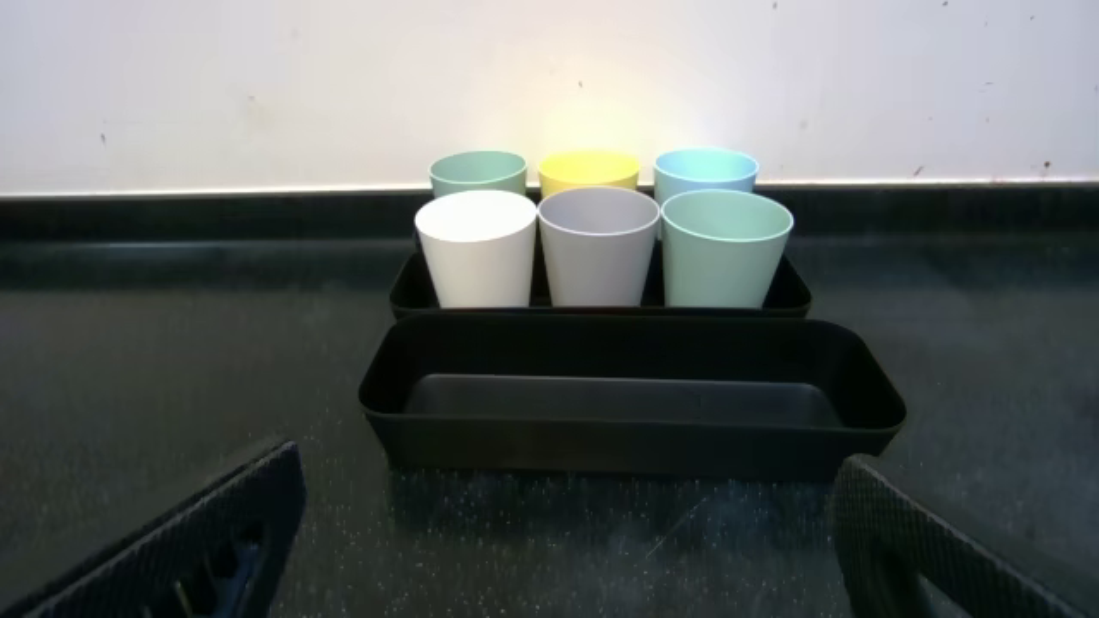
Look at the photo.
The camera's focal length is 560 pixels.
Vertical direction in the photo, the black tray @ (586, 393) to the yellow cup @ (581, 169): up.
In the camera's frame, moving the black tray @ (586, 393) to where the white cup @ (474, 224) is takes 7.0 cm left, 10.7 cm up and 2.9 cm forward.
